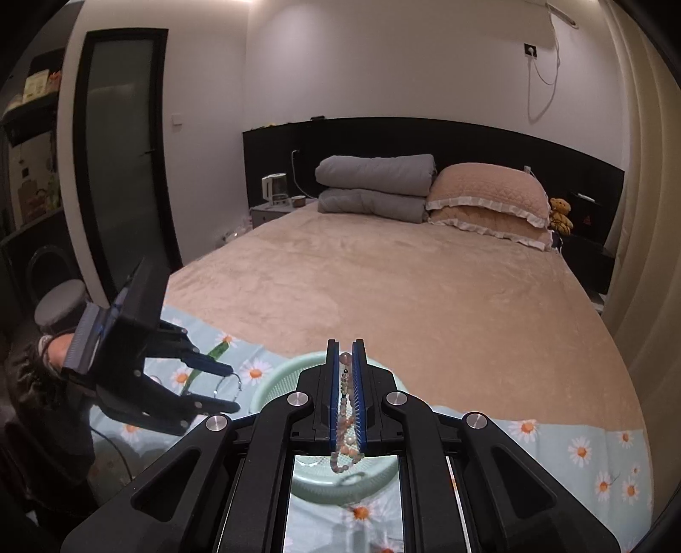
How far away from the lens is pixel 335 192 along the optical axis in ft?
4.602

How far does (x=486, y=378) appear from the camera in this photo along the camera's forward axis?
40.9cm

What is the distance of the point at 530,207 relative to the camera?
0.964 metres

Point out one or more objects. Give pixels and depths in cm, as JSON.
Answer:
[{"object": "kettle", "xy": [275, 189], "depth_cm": 176.5}, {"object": "folded grey quilt", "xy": [375, 187], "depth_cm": 129.6}]

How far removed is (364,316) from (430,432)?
535mm

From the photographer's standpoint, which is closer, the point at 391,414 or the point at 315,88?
the point at 391,414

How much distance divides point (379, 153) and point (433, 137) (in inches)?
15.01

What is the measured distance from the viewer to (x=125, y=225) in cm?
130.1

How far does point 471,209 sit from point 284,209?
1.203 meters

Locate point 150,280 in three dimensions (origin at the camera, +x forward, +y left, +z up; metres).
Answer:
(0.157, 0.139, 0.002)

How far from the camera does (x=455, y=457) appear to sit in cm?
6.2

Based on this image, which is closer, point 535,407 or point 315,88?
point 535,407

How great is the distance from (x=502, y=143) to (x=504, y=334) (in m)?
1.303

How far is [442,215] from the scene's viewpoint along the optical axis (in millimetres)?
1245

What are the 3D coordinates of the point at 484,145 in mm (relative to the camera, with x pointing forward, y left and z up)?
(1231, -870, 824)

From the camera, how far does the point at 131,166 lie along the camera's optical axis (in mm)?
1218

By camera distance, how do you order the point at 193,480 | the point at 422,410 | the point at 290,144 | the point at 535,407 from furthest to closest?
the point at 290,144
the point at 535,407
the point at 422,410
the point at 193,480

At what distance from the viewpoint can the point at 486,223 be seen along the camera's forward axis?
1.140 meters
